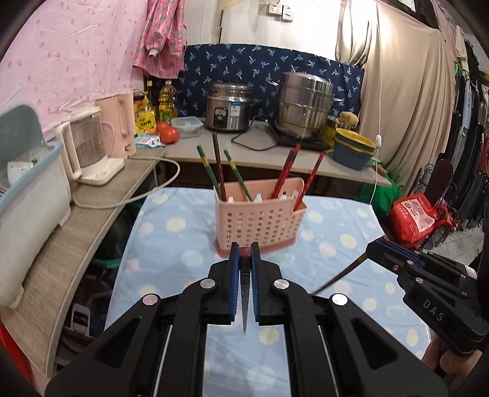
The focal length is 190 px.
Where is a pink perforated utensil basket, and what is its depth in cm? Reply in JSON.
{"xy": [269, 222], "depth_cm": 35.4}
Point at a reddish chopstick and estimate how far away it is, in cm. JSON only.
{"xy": [321, 154], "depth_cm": 37.7}
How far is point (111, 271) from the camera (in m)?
0.457
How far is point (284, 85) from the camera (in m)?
0.747
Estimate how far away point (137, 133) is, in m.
0.749
